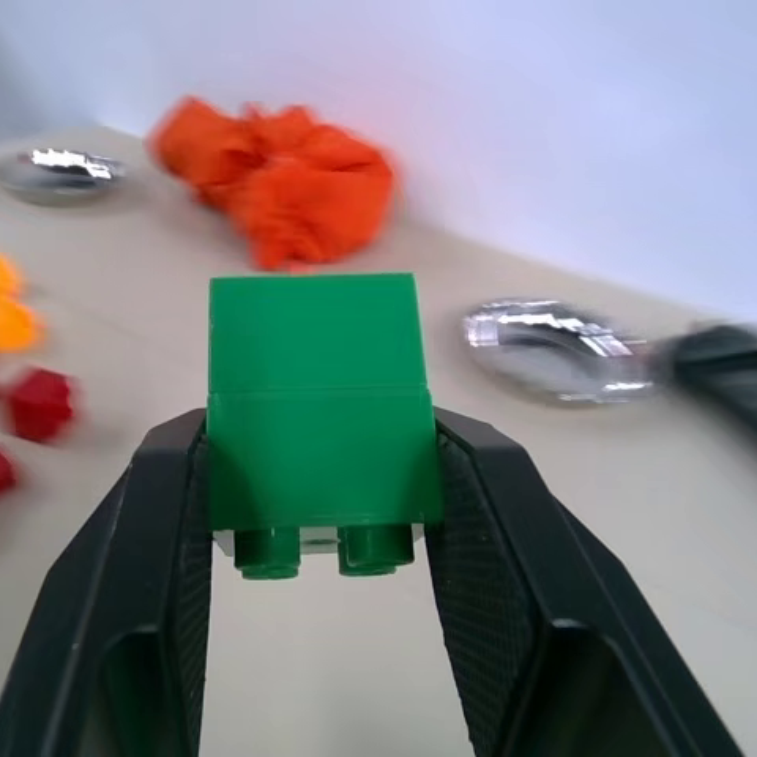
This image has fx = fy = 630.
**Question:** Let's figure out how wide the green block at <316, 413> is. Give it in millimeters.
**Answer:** approximately 32 mm

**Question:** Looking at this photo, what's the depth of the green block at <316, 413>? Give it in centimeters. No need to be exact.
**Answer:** approximately 9 cm

